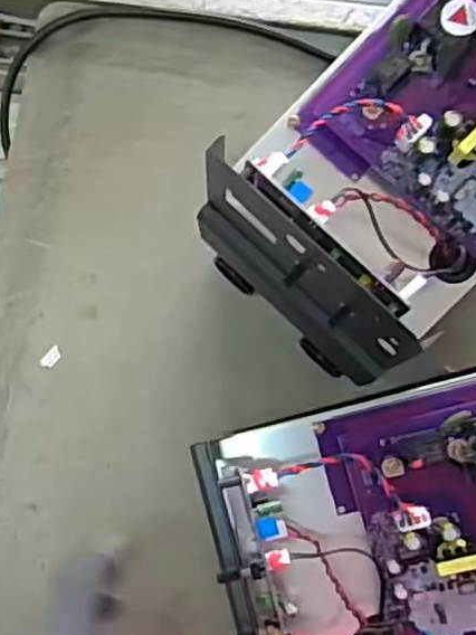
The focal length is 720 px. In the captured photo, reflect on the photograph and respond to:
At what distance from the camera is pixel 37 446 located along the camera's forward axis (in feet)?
1.80

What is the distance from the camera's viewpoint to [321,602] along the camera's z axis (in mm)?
419

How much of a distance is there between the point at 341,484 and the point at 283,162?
179 millimetres

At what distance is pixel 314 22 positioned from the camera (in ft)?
1.93

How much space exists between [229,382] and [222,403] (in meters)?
0.02

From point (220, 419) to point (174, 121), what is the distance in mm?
239

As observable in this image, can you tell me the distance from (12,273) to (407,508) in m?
0.35

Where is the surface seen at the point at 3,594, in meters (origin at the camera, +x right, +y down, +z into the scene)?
(-0.183, 0.217, 0.530)

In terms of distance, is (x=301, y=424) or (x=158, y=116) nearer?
(x=301, y=424)

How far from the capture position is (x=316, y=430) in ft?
1.37

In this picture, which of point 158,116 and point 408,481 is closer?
point 408,481

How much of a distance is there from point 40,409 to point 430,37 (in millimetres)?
366

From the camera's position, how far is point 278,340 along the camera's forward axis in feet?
1.81

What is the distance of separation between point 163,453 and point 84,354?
0.10 meters

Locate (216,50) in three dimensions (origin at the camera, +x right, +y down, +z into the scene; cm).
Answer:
(-2.0, -20.6, 58.3)

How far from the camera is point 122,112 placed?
0.59 meters

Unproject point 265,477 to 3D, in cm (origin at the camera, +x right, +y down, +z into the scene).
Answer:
(1.3, 8.4, 37.3)

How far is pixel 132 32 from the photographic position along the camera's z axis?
0.58 meters

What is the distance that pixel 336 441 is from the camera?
1.335 ft

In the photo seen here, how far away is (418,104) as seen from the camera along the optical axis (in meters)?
0.45
